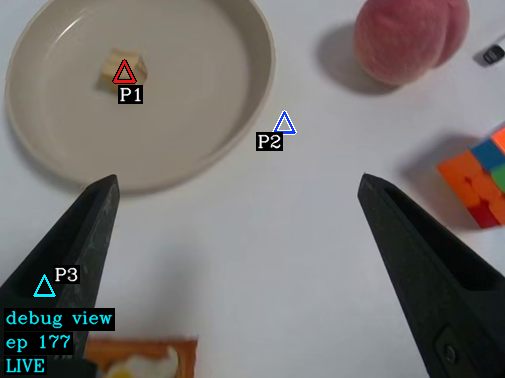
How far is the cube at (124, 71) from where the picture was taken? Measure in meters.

0.282 meters

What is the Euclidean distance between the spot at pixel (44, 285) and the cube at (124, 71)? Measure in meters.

0.245 meters

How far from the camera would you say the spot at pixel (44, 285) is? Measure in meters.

0.074 meters

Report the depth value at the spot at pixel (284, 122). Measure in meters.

0.299 meters

